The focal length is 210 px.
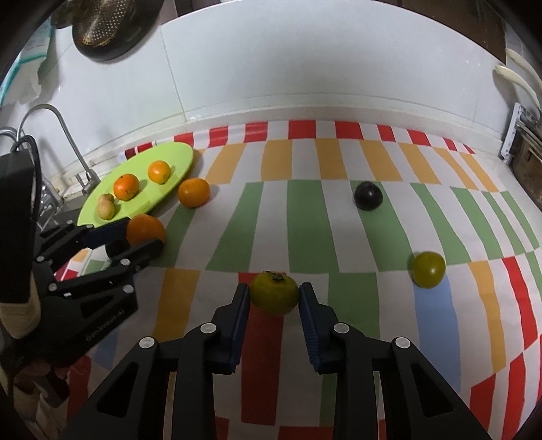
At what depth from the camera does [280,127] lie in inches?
11.81

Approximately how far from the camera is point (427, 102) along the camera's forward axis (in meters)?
0.24

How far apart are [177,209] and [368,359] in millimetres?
226

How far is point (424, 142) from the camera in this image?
0.26 meters

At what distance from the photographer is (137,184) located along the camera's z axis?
9.54 inches

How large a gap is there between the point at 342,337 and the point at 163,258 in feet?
0.55

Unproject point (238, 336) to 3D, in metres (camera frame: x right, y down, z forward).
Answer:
(-0.015, 0.044, 0.081)

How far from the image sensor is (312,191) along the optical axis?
0.683 feet

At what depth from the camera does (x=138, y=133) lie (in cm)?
32.4

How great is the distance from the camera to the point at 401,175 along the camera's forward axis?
21.4 cm

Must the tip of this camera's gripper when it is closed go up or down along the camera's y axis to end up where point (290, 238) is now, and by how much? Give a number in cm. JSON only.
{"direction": "up", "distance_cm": 3.2}

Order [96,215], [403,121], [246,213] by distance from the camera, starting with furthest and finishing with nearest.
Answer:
[403,121], [96,215], [246,213]

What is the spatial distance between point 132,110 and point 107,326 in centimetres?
39.8

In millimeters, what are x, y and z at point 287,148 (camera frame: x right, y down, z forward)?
(18, -116, 272)

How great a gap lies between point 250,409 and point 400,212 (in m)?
0.21

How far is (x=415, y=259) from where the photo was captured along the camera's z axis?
0.429 ft

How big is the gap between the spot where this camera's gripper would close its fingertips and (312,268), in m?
0.04

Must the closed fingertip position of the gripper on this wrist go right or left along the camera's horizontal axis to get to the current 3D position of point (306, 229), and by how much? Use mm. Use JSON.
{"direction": "right", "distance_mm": 26}

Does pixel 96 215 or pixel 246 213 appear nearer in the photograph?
pixel 246 213

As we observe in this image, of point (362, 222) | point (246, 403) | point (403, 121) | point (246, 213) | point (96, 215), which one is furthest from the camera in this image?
point (403, 121)

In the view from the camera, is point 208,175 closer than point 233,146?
Yes

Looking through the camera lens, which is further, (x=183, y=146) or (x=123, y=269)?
(x=183, y=146)

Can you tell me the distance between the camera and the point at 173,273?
6.41 inches

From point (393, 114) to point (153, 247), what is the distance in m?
0.38

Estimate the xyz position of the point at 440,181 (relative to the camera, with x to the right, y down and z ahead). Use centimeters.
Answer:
(21.6, -6.7, 20.3)

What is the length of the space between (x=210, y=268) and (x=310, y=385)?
11.5cm

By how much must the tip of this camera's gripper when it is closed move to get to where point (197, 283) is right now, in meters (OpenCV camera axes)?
(-0.062, 0.004, 0.025)
